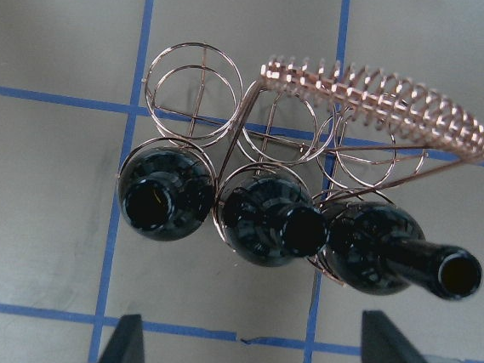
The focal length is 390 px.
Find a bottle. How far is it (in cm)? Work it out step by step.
Pixel: (378, 251)
Edge pixels: (398, 290), (404, 211)
Size in pixels = √((404 - 398)² + (290 - 211)²) = 79 px
Actual size ≈ 5.9 cm
Distance = focal length · actual size / size in pixels = 390 · 5.9 / 79 = 29.1 cm
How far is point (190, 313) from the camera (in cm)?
44.1
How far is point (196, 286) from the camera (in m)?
0.443
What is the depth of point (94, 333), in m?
0.433
